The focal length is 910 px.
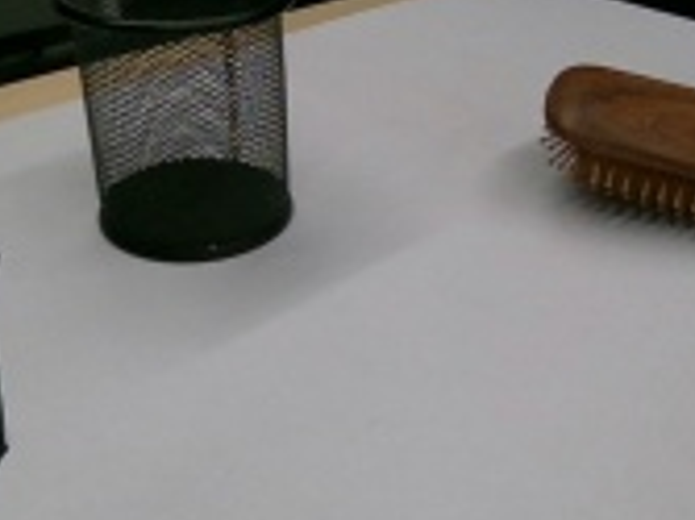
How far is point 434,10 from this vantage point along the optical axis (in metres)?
0.66

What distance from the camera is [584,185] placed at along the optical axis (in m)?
0.43

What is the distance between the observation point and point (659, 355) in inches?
12.48

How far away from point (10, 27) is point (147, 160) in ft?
5.30

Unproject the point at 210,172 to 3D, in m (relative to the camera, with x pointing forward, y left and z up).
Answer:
(0.349, 0.052, 0.033)

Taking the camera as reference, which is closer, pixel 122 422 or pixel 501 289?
pixel 122 422

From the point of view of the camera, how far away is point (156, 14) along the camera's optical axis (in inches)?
14.77

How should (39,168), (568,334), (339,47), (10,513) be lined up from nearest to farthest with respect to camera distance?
1. (10,513)
2. (568,334)
3. (39,168)
4. (339,47)

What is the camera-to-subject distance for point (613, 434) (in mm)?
283

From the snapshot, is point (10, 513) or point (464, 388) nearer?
point (10, 513)

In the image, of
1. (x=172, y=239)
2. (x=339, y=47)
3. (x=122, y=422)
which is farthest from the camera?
(x=339, y=47)

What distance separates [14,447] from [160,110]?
0.13 m

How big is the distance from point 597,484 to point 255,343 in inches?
4.99

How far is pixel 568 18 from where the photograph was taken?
2.115 feet

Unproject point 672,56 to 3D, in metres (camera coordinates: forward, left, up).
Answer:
(0.583, -0.212, 0.133)

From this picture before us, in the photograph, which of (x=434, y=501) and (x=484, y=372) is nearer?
(x=434, y=501)

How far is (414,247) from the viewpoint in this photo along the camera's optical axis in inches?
14.90

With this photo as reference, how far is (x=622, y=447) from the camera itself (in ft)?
0.91

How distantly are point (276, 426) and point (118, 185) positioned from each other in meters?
0.13

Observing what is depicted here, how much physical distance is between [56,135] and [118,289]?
0.15 meters

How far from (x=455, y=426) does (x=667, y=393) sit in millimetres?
75

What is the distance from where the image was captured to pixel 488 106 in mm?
509

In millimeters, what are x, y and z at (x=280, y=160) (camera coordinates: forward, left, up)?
(376, 27, 41)
